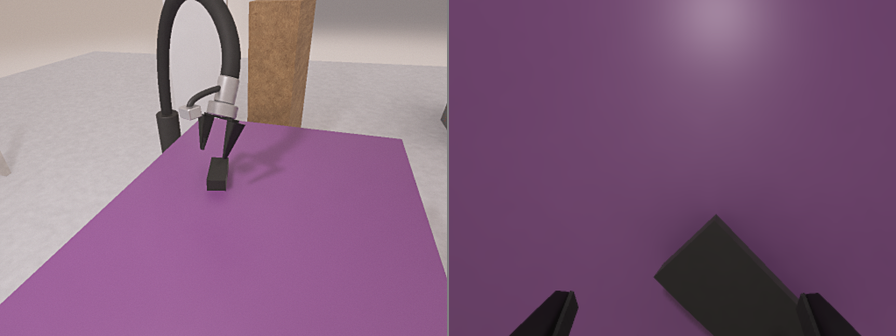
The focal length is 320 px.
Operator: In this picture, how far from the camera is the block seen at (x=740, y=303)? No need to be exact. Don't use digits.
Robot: Seventeen centimetres
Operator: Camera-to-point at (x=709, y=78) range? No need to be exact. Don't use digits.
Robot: Twenty-one centimetres
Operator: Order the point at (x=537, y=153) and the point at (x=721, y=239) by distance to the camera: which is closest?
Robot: The point at (x=721, y=239)
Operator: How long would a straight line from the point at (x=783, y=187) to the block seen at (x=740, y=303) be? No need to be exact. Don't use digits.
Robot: Eight centimetres
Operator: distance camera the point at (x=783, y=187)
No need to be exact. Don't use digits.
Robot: Twenty centimetres
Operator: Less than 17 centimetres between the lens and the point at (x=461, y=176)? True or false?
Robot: False
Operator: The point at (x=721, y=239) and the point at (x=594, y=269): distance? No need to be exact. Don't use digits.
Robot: Ten centimetres
